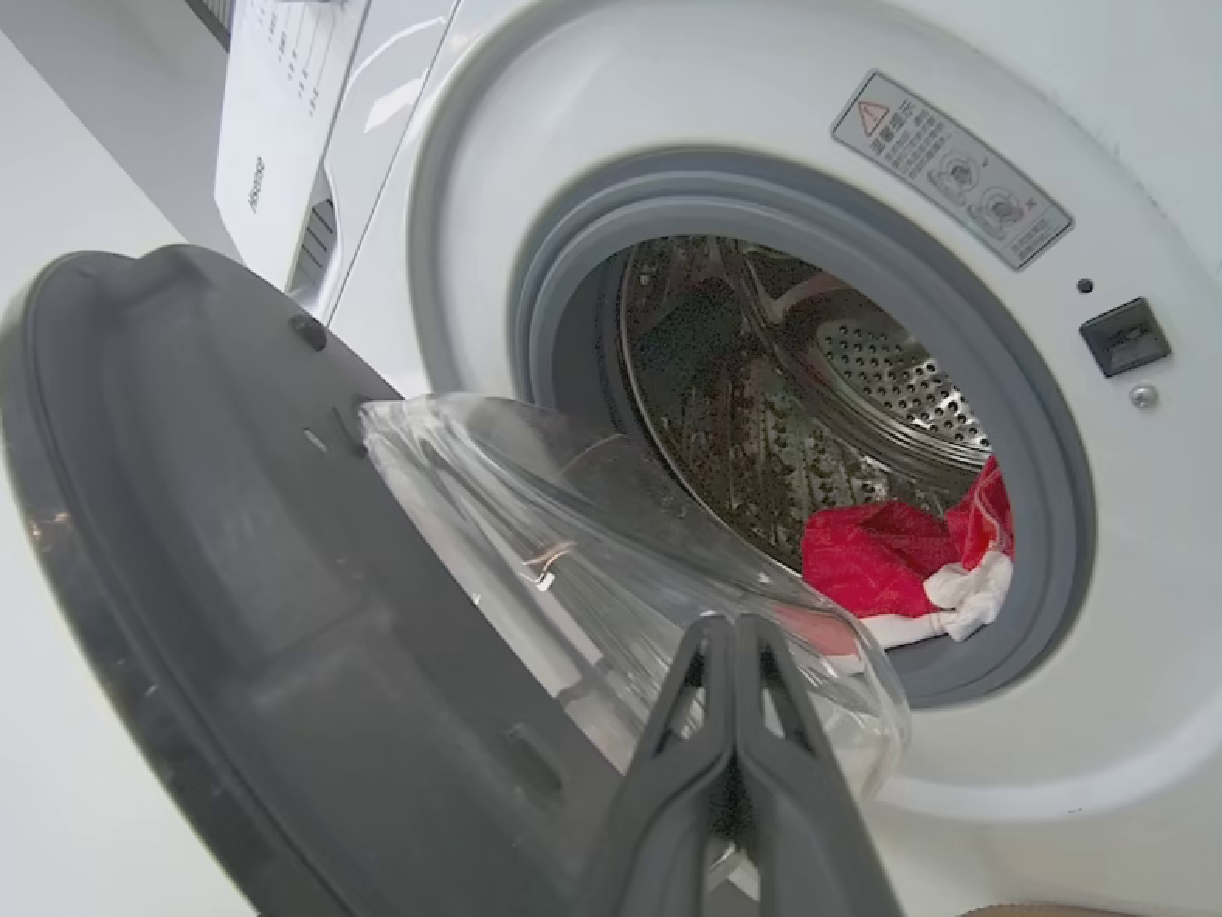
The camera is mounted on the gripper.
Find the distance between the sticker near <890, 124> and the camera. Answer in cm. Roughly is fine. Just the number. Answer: 26
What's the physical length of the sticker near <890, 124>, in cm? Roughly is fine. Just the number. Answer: 8
